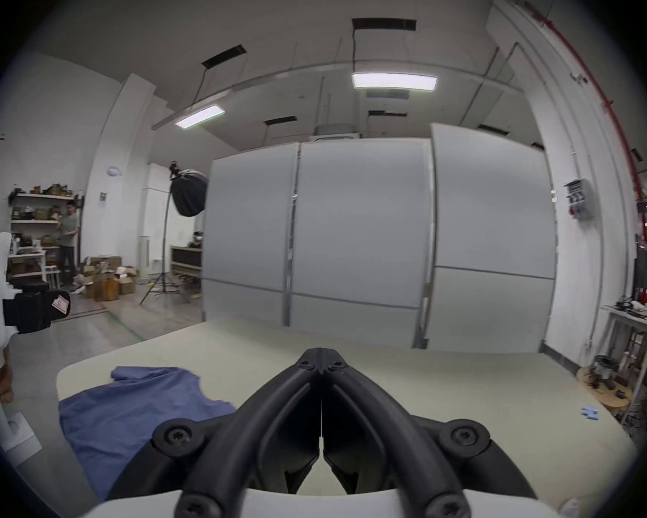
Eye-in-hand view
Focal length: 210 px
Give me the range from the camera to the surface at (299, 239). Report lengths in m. 1.54
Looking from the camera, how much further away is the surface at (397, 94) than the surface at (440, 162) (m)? 3.21
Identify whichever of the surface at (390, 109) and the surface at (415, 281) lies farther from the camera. surface at (390, 109)
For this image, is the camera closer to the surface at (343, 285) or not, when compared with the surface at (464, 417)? no
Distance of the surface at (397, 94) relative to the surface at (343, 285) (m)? 6.01
